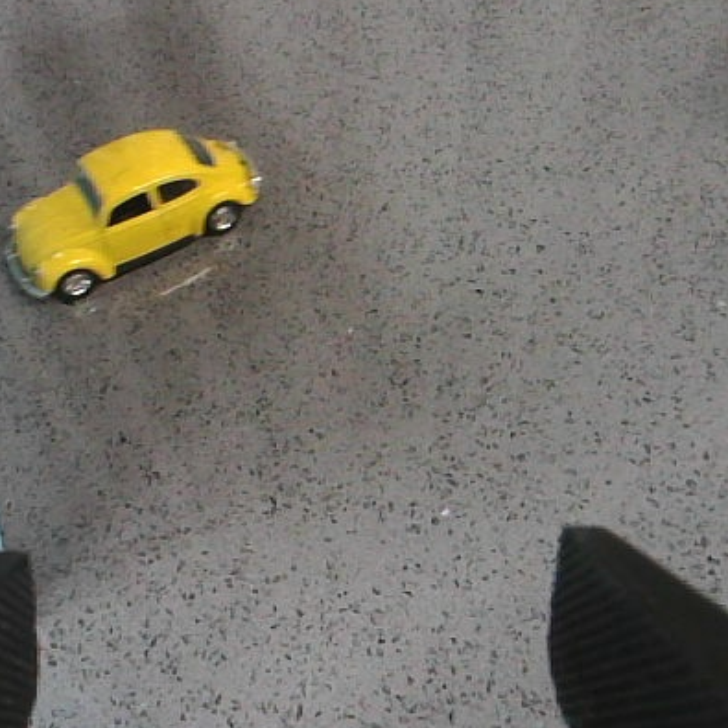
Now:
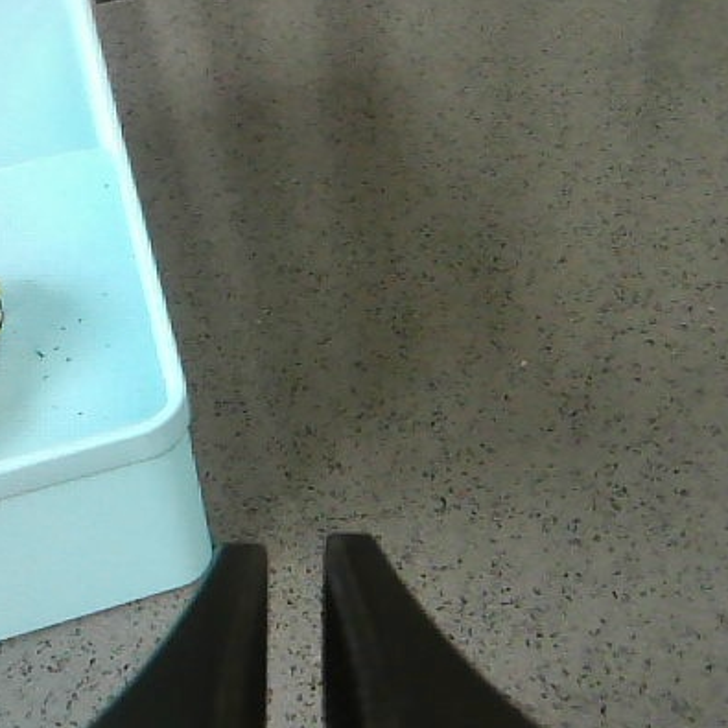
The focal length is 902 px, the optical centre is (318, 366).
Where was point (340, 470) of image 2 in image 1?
[158, 480]
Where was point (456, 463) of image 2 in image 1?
[284, 455]
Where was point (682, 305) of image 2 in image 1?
[509, 246]
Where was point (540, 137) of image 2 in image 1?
[355, 68]
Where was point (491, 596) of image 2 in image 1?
[328, 603]
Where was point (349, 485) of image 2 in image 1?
[169, 496]
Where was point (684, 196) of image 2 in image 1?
[507, 122]
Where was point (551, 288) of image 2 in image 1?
[375, 242]
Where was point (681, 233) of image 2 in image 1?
[505, 165]
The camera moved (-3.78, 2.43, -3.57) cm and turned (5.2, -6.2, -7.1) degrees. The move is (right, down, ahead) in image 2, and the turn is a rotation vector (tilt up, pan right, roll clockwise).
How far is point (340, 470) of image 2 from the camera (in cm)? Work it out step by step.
Same point in image 1: (158, 480)
Lens distortion: small
Corrected for the turn = (158, 480) rotated by (-5.2, 6.2, 7.1) degrees = (237, 547)
Shift in x = 237 - 340 = -103 px
Pixels from centre = 237 - 318 = -81 px
Depth = (focal length * move right - pixels from centre * move ahead) / shift = (902 * (-3.78) - (-81) * (-3.57)) / (-103) = (-3409.56 - 289.17) / (-103) = -3698.73 / (-103) = 35.9 cm
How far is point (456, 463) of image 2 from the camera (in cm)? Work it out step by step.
Same point in image 1: (284, 455)
Lens distortion: small
Corrected for the turn = (284, 455) rotated by (-5.2, 6.2, 7.1) degrees = (366, 540)
Shift in x = 366 - 456 = -90 px
Pixels from centre = 366 - 318 = 48 px
Depth = (focal length * move right - pixels from centre * move ahead) / shift = (902 * (-3.78) - 48 * (-3.57)) / (-90) = (-3409.56 - (-171.36)) / (-90) = -3238.2 / (-90) = 36.0 cm
